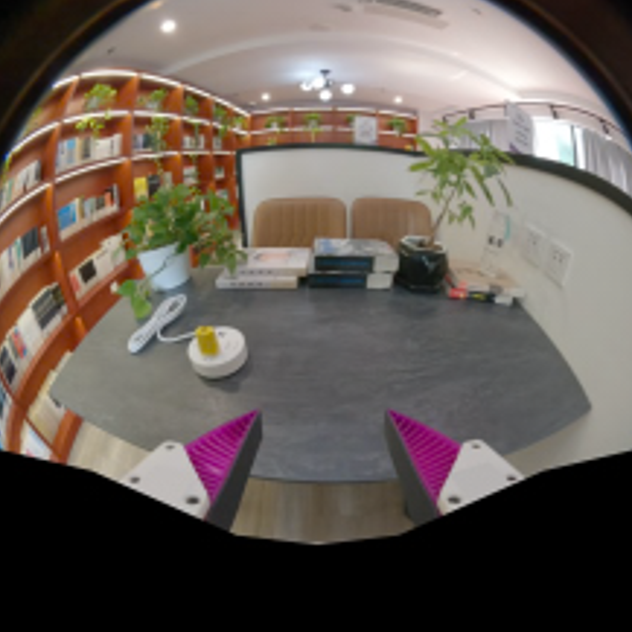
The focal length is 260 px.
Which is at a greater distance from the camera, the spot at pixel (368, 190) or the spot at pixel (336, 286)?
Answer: The spot at pixel (368, 190) is farther.
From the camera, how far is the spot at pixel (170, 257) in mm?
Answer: Approximately 585 mm.
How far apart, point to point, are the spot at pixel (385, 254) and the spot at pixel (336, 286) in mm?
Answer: 144 mm or so.
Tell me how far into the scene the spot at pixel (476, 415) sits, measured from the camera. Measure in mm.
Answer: Its depth is about 298 mm.
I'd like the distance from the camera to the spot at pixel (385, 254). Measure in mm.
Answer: The depth is 587 mm.
